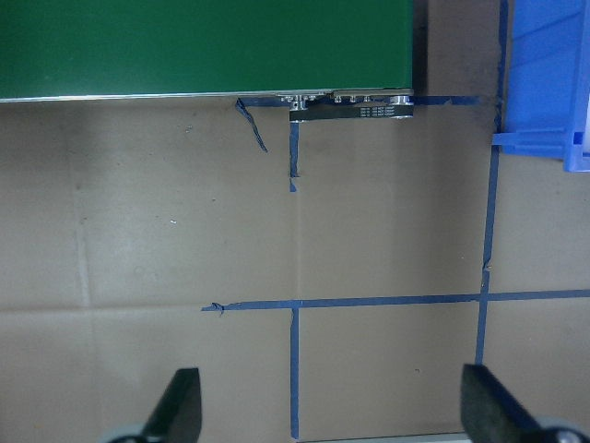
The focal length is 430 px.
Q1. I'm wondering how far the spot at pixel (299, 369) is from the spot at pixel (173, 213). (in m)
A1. About 0.250m

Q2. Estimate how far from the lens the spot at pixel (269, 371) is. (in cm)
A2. About 54.4cm

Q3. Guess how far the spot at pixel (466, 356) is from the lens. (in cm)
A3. About 55.7cm

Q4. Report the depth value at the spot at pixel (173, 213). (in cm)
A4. About 50.0cm

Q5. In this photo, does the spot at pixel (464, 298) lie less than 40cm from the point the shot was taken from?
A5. No

